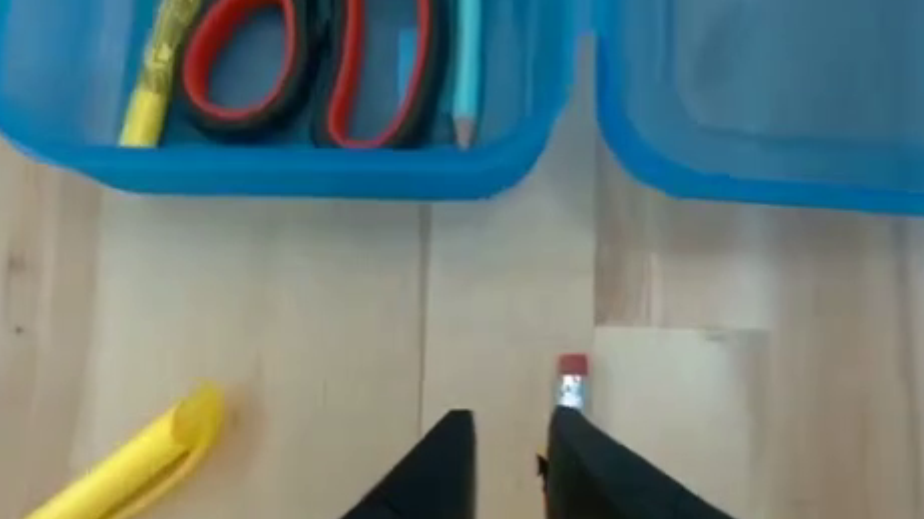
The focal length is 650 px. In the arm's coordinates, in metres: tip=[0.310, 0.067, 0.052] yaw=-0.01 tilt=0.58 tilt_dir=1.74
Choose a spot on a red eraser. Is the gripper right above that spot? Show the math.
Red eraser: at (572, 363)
Spot straight below the gripper: (516, 448)
Error right in the image ~ 0.014 m
Error up in the image ~ 0.021 m
Image right, in the arm's axes = (cos(yaw), sin(yaw)) = (cos(-0.01), sin(-0.01)) = (1.000, -0.010)
Image up, in the arm's axes = (-sin(yaw), cos(yaw)) = (0.010, 1.000)
Move = error right * image right + error up * image up = 0.014 * (1.000, -0.010) + 0.021 * (0.010, 1.000) = (0.014, 0.021) m
New position = tip + move = (0.310, 0.067) + (0.014, 0.021) = (0.324, 0.088) m
Distance to move = sqrt(0.014**2 + 0.021**2) = 0.025 m
Lined up (within 0.02 m)? 0.025 >= 0.02, so no
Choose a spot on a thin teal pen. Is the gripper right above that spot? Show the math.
Thin teal pen: at (474, 47)
Spot straight below the gripper: (516, 448)
Error right in the image ~ -0.010 m
Error up in the image ~ 0.105 m
Image right, in the arm's axes = (cos(yaw), sin(yaw)) = (cos(-0.01), sin(-0.01)) = (1.000, -0.010)
Image up, in the arm's axes = (-sin(yaw), cos(yaw)) = (0.010, 1.000)
Move = error right * image right + error up * image up = -0.010 * (1.000, -0.010) + 0.105 * (0.010, 1.000) = (-0.009, 0.105) m
New position = tip + move = (0.310, 0.067) + (-0.009, 0.105) = (0.301, 0.172) m
Distance to move = sqrt((-0.009)**2 + 0.105**2) = 0.105 m
Lined up (within 0.02 m)? 0.105 >= 0.02, so no
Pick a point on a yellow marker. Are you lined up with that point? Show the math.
Yellow marker: at (171, 31)
Spot straight below the gripper: (516, 448)
Error right in the image ~ -0.093 m
Error up in the image ~ 0.112 m
Image right, in the arm's axes = (cos(yaw), sin(yaw)) = (cos(-0.01), sin(-0.01)) = (1.000, -0.010)
Image up, in the arm's axes = (-sin(yaw), cos(yaw)) = (0.010, 1.000)
Move = error right * image right + error up * image up = -0.093 * (1.000, -0.010) + 0.112 * (0.010, 1.000) = (-0.092, 0.113) m
New position = tip + move = (0.310, 0.067) + (-0.092, 0.113) = (0.218, 0.180) m
Distance to move = sqrt((-0.092)**2 + 0.113**2) = 0.146 m
Lined up (within 0.02 m)? 0.146 >= 0.02, so no
